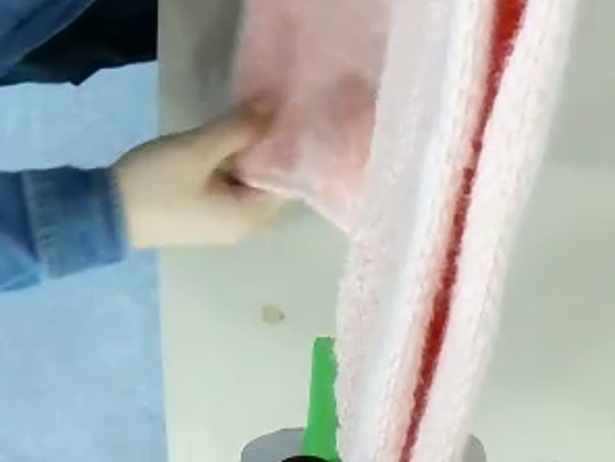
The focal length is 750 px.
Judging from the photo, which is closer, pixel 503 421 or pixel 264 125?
pixel 264 125

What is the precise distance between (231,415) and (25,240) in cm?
28.9

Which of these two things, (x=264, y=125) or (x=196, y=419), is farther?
(x=196, y=419)

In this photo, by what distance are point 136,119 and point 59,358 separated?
73.5 cm

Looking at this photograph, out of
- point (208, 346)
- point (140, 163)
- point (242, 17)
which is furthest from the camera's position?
point (208, 346)

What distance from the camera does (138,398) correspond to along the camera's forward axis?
6.167 feet

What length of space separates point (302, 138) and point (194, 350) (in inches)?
9.21

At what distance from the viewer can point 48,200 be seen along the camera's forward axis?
0.42m

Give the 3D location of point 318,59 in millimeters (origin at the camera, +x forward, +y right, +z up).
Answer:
(480, 7, 111)

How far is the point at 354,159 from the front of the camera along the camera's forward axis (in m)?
0.48

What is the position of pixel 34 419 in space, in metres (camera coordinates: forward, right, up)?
(2.062, -0.799, -0.552)

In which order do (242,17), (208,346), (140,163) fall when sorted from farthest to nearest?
(208,346) > (242,17) > (140,163)

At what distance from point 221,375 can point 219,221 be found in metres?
0.21

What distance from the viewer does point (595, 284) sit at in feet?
1.63

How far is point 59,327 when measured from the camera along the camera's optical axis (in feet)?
6.22

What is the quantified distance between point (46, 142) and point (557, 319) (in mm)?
1461

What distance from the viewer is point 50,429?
204.9 cm

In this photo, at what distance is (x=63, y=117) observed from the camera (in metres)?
1.67

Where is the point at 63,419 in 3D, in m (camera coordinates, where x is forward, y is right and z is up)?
(2.014, -0.691, -0.533)

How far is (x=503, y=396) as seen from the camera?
54.7cm

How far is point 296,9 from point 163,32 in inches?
4.70

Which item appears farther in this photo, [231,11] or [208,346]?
[208,346]

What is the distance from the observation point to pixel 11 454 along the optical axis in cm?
216.7
